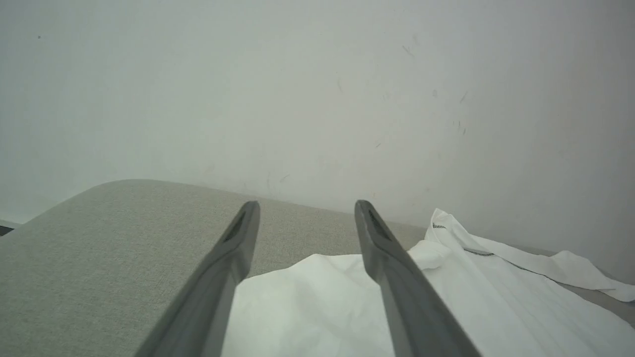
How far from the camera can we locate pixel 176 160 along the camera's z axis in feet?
1.905

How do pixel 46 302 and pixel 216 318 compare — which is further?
pixel 46 302

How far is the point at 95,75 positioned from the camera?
0.505 meters

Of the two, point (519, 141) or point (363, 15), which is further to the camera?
point (519, 141)

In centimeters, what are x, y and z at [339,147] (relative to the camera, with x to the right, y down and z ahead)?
(5.5, -6.0, 56.6)

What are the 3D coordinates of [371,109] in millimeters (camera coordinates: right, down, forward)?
(123, -139, 531)

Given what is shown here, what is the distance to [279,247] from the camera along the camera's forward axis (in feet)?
1.069

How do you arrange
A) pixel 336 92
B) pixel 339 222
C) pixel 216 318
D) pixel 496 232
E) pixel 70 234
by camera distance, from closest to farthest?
pixel 216 318 → pixel 70 234 → pixel 339 222 → pixel 336 92 → pixel 496 232

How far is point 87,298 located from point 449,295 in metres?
0.389

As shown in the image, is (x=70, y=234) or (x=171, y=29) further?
(x=171, y=29)

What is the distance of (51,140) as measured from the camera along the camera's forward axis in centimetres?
56.2

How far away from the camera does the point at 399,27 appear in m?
0.466

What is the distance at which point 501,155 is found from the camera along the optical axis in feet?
1.873

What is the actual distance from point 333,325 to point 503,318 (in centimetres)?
20.9

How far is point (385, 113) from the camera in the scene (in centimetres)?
53.4

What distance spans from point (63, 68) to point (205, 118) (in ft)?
1.049

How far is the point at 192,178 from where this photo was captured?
59.8 cm

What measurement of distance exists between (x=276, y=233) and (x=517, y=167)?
60.4 centimetres

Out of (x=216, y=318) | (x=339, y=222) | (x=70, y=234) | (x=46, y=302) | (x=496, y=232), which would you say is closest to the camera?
(x=216, y=318)

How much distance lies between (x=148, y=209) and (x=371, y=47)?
48.8 centimetres

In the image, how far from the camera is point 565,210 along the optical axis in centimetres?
63.0

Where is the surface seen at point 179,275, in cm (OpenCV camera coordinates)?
(-14.2, 10.8, 25.5)

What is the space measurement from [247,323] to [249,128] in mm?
415
